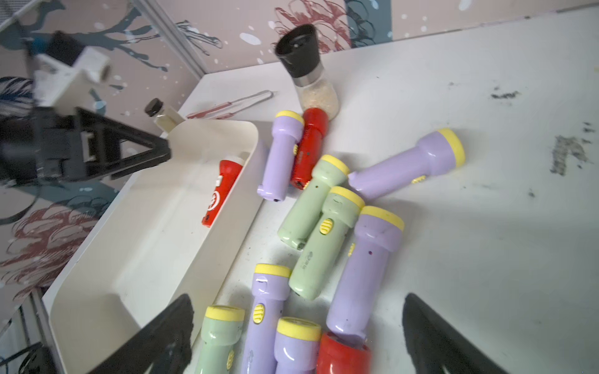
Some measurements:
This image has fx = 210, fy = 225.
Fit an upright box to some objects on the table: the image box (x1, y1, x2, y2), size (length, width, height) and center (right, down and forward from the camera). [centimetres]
purple flashlight: [327, 206, 404, 347], [11.6, 4.0, 4.5], [6.9, 8.3, 21.5] cm
purple flashlight: [348, 128, 465, 200], [11.7, 3.6, 4.4], [12.2, -1.4, 24.9] cm
purple flashlight: [257, 111, 304, 202], [11.9, 3.7, 7.5], [-1.7, -3.0, 30.9] cm

